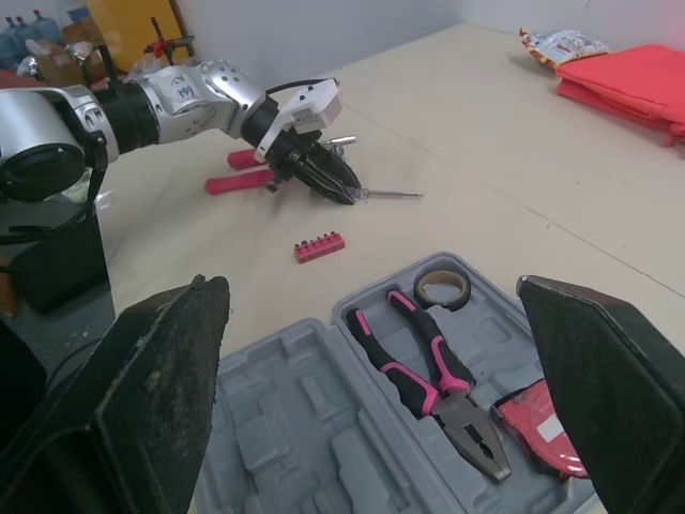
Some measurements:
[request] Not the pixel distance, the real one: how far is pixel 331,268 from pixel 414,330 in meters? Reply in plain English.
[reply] Roughly 0.111 metres.
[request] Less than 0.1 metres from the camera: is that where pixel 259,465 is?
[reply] Nope.
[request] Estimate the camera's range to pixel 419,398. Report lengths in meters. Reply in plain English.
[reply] It's roughly 0.270 metres from the lens.
